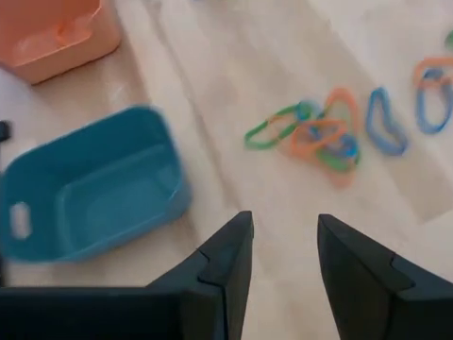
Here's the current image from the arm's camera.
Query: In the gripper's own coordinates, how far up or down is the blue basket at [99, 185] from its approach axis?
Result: Down: 0.068m.
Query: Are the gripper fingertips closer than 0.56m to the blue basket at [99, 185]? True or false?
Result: True.
